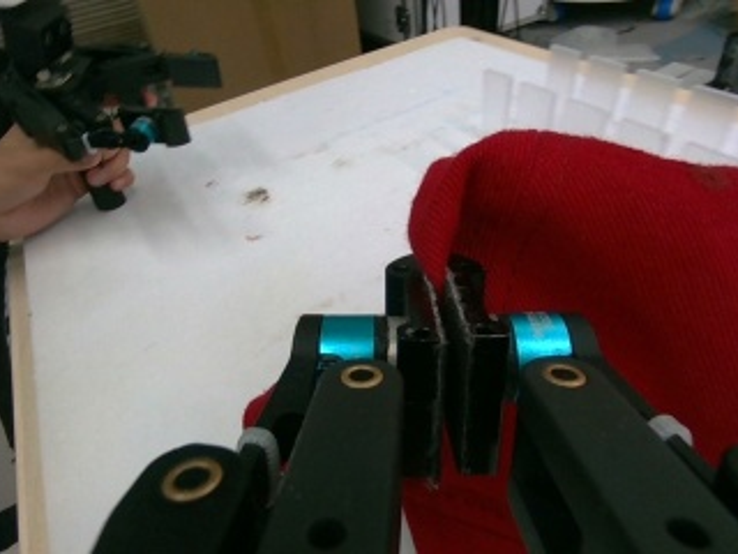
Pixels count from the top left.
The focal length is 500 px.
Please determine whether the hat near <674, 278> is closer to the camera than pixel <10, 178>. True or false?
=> true
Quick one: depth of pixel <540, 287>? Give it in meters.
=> 0.132 meters
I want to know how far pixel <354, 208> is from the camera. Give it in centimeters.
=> 36.2 centimeters
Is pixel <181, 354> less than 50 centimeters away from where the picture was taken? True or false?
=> true
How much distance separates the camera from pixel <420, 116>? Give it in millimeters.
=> 459 millimeters
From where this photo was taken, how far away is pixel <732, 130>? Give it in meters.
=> 0.284 meters
